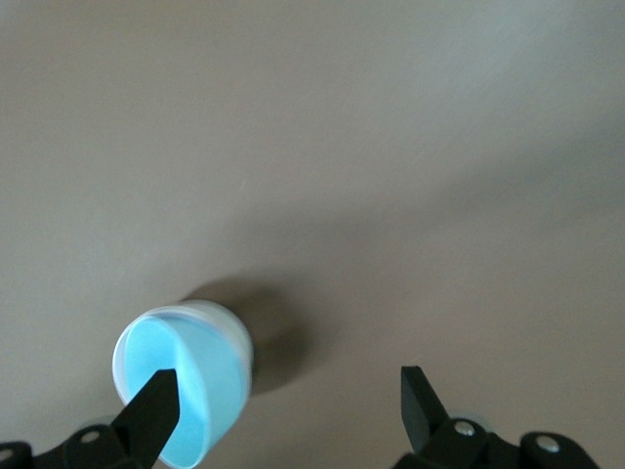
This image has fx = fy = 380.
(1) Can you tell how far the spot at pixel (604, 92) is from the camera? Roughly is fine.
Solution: 11 inches
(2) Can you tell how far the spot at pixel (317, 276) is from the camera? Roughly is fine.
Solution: 13 inches
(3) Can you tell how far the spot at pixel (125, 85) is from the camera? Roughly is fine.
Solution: 13 inches
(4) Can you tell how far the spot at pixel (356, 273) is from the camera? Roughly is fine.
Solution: 13 inches
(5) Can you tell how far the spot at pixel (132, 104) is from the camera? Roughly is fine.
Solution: 13 inches
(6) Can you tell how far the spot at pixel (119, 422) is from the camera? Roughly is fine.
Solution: 4 inches
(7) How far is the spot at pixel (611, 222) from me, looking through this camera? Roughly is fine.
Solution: 11 inches
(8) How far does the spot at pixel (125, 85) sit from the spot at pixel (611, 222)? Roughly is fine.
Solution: 16 inches
